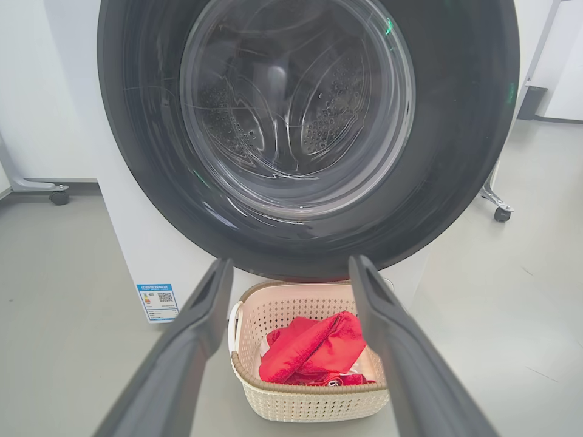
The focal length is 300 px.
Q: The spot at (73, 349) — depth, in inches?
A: The camera sees the spot at (73, 349) at a depth of 18.4 in.
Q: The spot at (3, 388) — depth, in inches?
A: The camera sees the spot at (3, 388) at a depth of 15.5 in.
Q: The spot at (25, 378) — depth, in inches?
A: The camera sees the spot at (25, 378) at a depth of 16.2 in.
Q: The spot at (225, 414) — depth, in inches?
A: The camera sees the spot at (225, 414) at a depth of 17.6 in.
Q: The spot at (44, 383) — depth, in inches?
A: The camera sees the spot at (44, 383) at a depth of 16.3 in.
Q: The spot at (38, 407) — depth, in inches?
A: The camera sees the spot at (38, 407) at a depth of 15.3 in.
